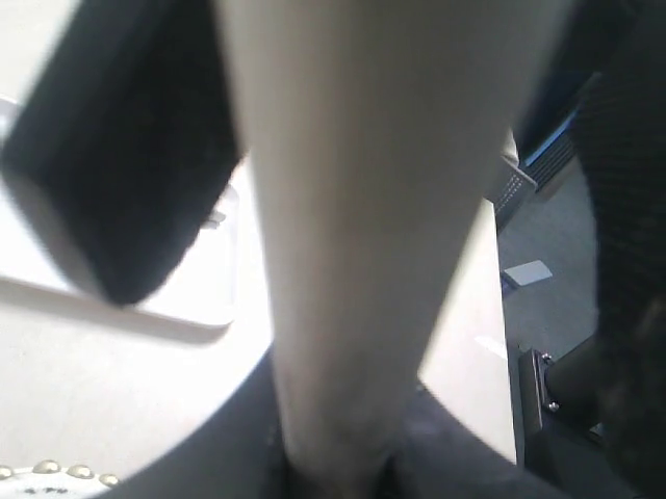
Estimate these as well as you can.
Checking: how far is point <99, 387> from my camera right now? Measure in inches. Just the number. 12.8
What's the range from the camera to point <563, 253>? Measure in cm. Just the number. 269.9
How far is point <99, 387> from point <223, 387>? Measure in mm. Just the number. 83
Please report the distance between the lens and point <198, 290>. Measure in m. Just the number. 0.420
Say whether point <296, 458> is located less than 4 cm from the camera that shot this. No.
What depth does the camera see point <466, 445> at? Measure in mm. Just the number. 71
